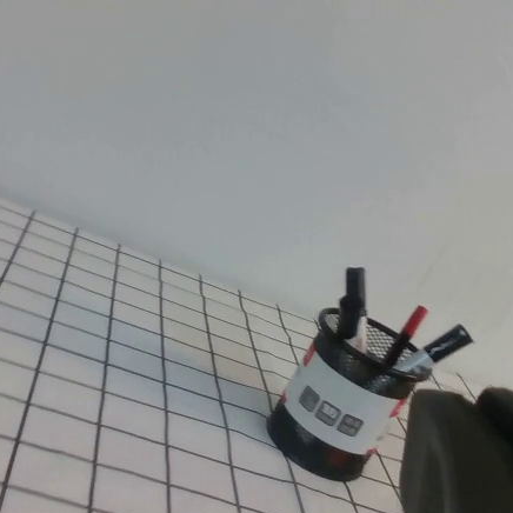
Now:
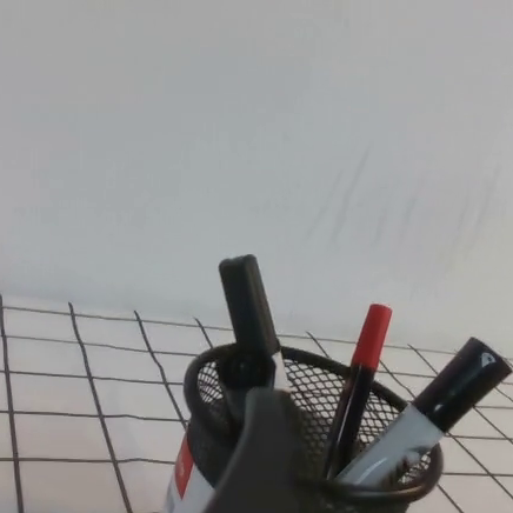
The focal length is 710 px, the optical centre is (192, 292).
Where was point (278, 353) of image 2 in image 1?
[364, 317]
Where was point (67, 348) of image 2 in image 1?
[237, 312]
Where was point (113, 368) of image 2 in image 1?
[262, 329]
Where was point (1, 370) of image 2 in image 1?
[202, 312]
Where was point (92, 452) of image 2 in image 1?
[249, 362]
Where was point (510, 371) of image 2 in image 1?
[470, 340]
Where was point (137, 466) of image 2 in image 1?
[271, 374]
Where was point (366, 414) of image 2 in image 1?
[402, 356]
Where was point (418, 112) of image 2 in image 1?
[492, 215]
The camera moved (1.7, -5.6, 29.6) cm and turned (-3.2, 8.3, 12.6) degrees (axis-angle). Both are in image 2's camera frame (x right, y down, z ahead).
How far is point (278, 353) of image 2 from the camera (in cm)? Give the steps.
Match in image 1: (364, 317)
Lens distortion: small
Without the rotation = (364, 317) rotated by (3.2, -8.3, -12.6) degrees = (256, 251)
Parallax in y = 251 - 353 = -102 px
Pixels from centre = 251 - 292 = -41 px
Depth = (focal length × move down - pixels from centre × move ahead) / parallax = (710 × (-5.6) - (-41) × 29.6) / (-102) = (-3976 - (-1213.6)) / (-102) = -2762.4 / (-102) = 27.1 cm
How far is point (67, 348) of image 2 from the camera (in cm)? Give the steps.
Match in image 1: (237, 312)
Lens distortion: small
Without the rotation = (237, 312) rotated by (3.2, -8.3, -12.6) degrees = (134, 274)
Parallax in y = 274 - 348 = -74 px
Pixels from centre = 274 - 292 = -18 px
Depth = (focal length × move down - pixels from centre × move ahead) / parallax = (710 × (-5.6) - (-18) × 29.6) / (-74) = (-3976 - (-532.8)) / (-74) = -3443.2 / (-74) = 46.5 cm
